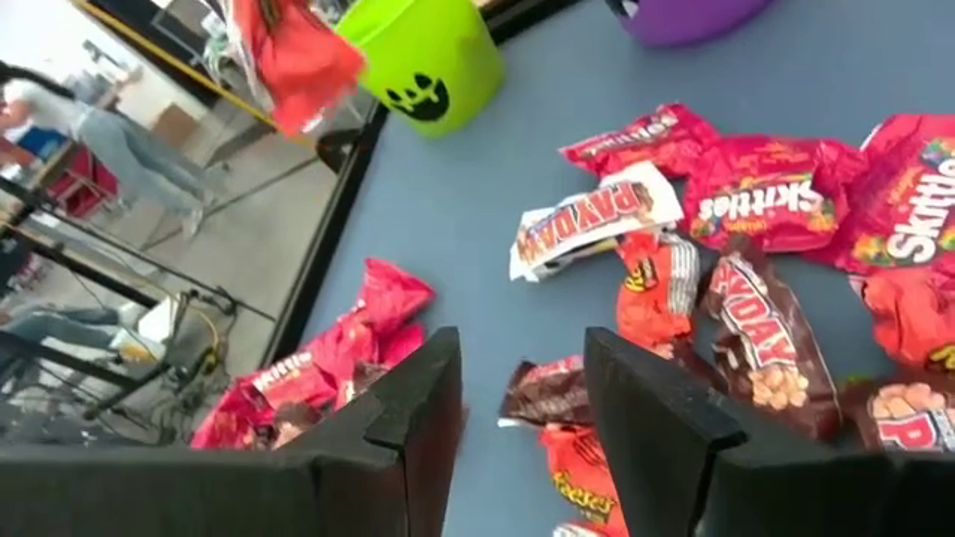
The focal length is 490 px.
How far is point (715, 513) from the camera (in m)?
0.06
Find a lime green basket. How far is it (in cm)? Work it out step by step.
Position in the image: (433, 75)
Edge pixels: (365, 86), (485, 26)
Apparent size = sqrt((485 - 365)**2 + (86 - 26)**2) = 134 px
True size ~ 11.9 cm
Depth = focal length * true size / apparent size = 490 * 11.9 / 134 = 43.5 cm
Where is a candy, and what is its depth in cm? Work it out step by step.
Position in the image: (664, 139)
Edge pixels: (596, 173), (708, 125)
Apparent size = sqrt((708 - 596)**2 + (173 - 125)**2) = 122 px
True size ~ 6.9 cm
Depth = focal length * true size / apparent size = 490 * 6.9 / 122 = 27.7 cm
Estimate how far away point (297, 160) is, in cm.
340.3
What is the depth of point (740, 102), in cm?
27.8
